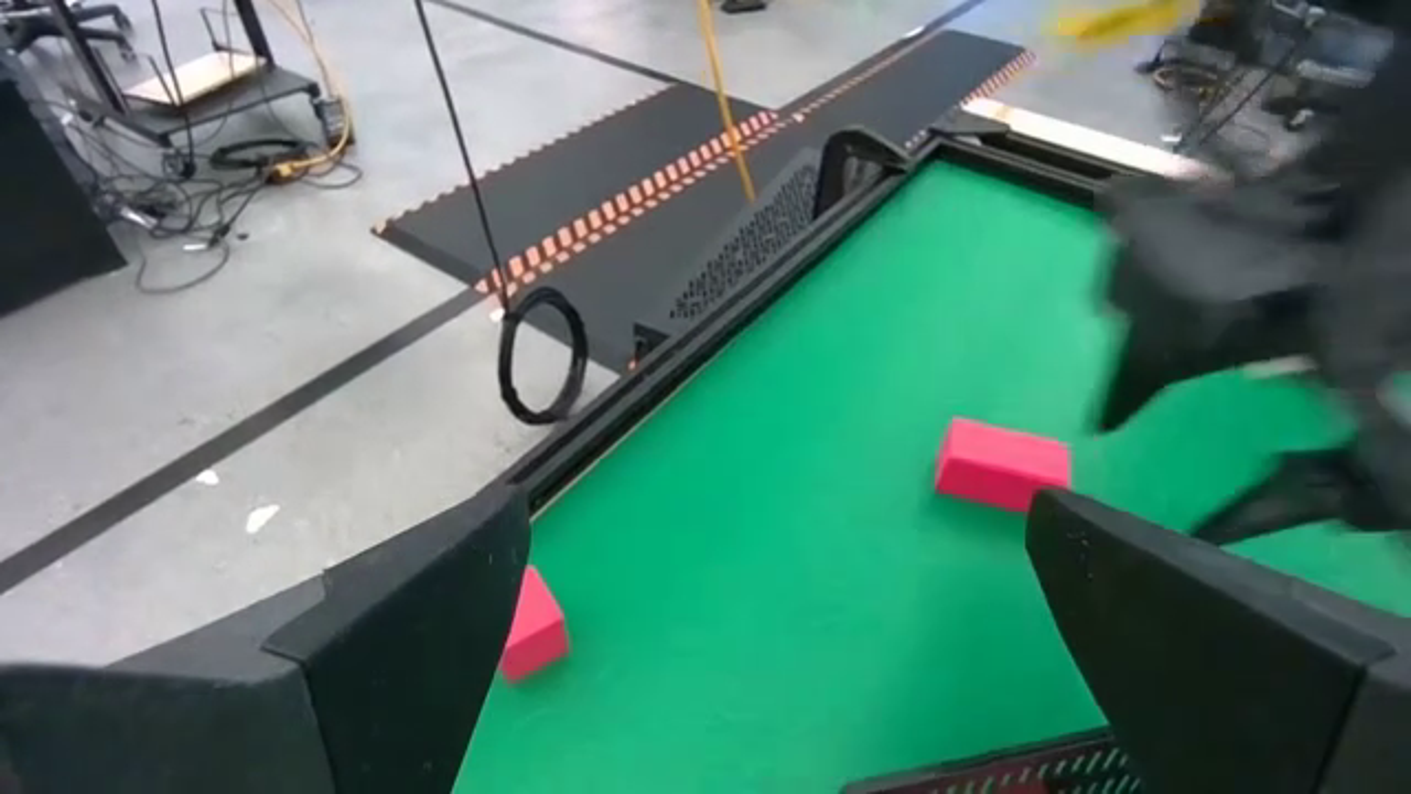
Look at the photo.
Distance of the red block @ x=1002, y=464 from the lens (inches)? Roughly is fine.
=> It's 14 inches away.
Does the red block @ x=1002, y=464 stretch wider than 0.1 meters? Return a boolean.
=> false
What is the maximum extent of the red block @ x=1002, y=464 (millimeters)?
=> 62 millimeters, roughly.
